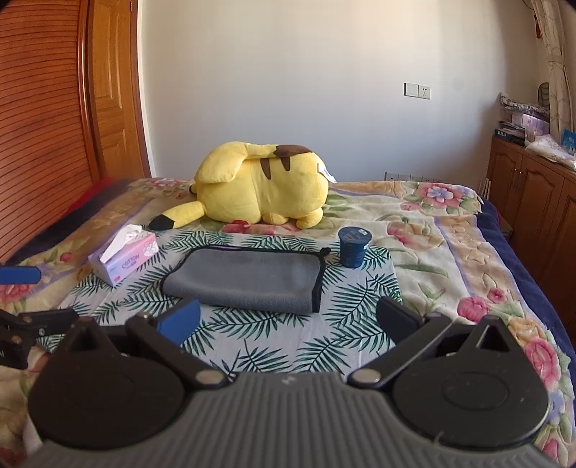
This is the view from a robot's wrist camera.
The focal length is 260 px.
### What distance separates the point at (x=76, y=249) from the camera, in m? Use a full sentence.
From the lens, the point at (x=76, y=249) is about 0.582 m away.

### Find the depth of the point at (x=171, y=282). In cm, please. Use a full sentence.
The camera sees the point at (x=171, y=282) at a depth of 45.1 cm.

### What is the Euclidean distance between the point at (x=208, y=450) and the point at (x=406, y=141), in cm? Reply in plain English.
Straight-line distance, the point at (x=208, y=450) to the point at (x=406, y=141): 175.1 cm.

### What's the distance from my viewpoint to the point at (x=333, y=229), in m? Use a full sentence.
The point at (x=333, y=229) lies at roughly 0.710 m from the camera.

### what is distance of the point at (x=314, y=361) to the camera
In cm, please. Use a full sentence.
From the lens, the point at (x=314, y=361) is about 34.3 cm away.

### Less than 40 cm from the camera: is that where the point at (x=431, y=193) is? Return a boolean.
False

